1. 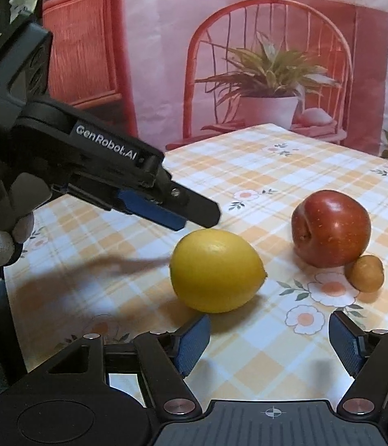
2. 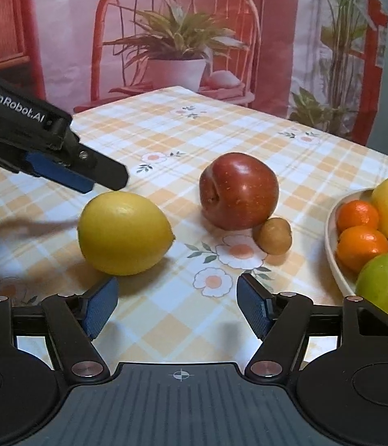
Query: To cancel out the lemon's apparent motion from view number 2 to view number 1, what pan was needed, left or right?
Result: Right.
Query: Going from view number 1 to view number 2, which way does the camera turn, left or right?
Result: Right.
